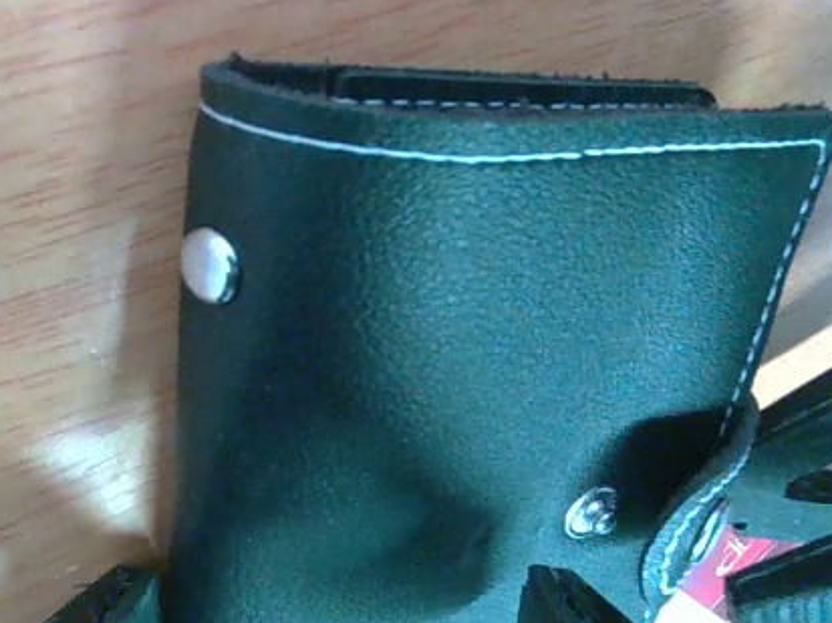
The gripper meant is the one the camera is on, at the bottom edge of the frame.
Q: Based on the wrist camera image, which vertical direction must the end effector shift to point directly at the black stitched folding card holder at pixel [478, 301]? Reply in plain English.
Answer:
To line up on the black stitched folding card holder at pixel [478, 301], the camera view shows the gripper should go up.
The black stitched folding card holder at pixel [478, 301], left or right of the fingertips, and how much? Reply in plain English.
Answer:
Relative to the jaws, the side-to-side position of the black stitched folding card holder at pixel [478, 301] is 1.2 cm to the right.
